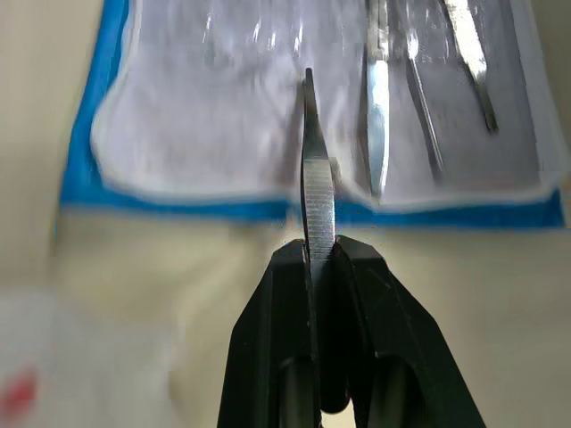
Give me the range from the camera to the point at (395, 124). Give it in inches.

5.7

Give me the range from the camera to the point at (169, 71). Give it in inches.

5.8

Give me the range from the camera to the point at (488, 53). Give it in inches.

6.1

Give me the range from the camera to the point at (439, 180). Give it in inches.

5.6

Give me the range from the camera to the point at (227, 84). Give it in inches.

5.8

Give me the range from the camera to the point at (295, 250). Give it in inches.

3.4

